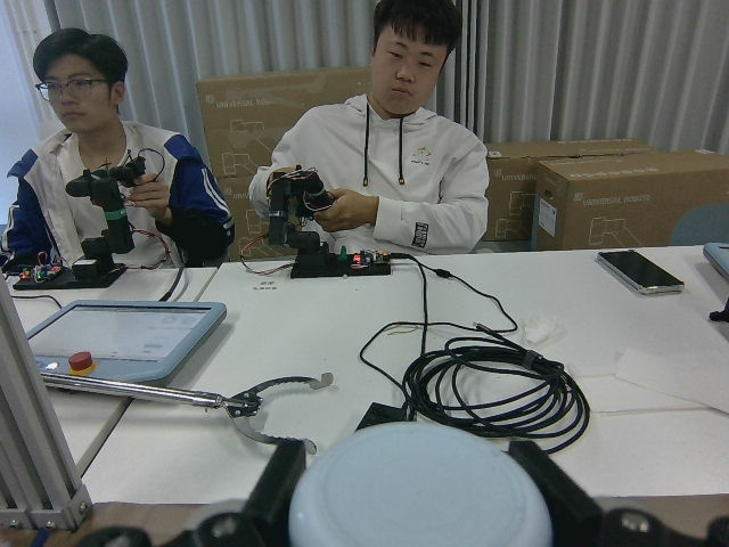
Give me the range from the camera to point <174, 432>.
It's about 65.7 centimeters away.
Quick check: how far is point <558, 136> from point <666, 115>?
~63.9 centimeters
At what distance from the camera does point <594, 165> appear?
258.2 centimeters from the camera.
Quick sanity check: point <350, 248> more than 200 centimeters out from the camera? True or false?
False
